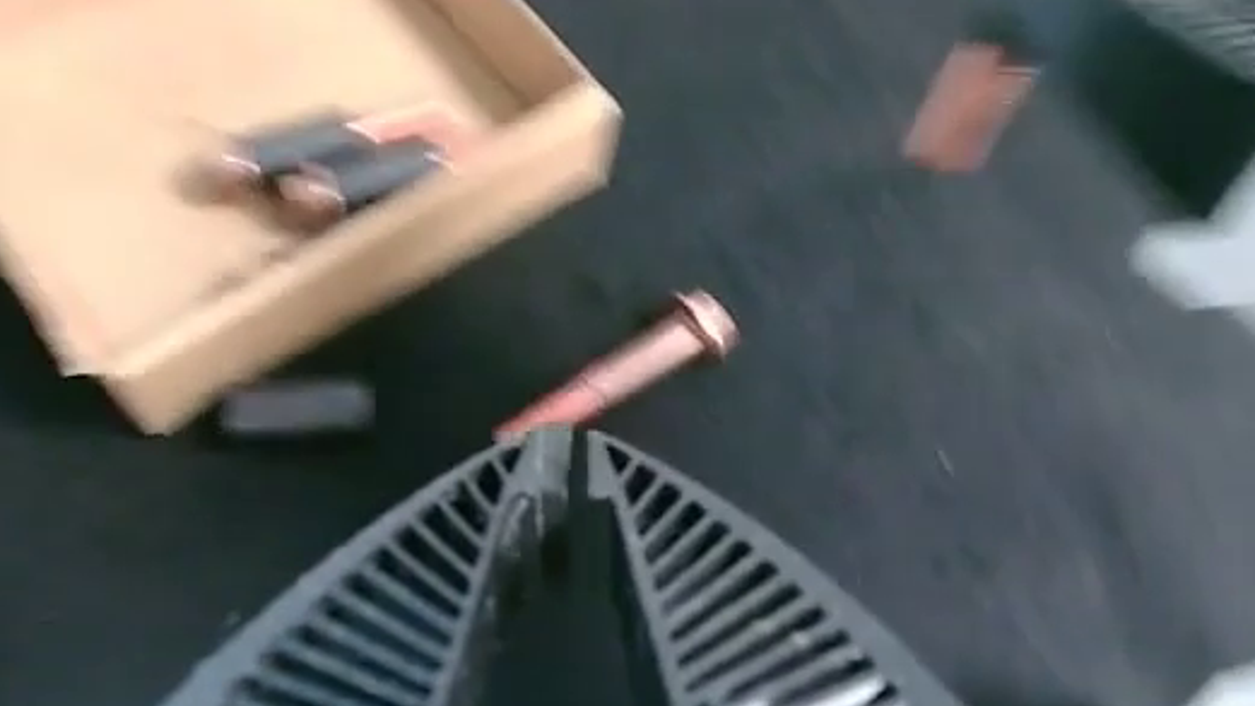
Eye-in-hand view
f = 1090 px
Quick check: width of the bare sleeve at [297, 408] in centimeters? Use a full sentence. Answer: The width across the bare sleeve at [297, 408] works out to 1.7 cm.
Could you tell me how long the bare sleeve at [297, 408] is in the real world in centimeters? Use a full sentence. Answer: Measured along its longest side, the bare sleeve at [297, 408] is about 4.2 cm.
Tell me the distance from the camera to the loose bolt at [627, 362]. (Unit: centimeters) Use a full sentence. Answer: In this image, the depth of the loose bolt at [627, 362] is roughly 33.3 cm.
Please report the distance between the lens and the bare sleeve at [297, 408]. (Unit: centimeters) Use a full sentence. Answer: From where the picture was taken, the bare sleeve at [297, 408] is about 31.0 cm away.
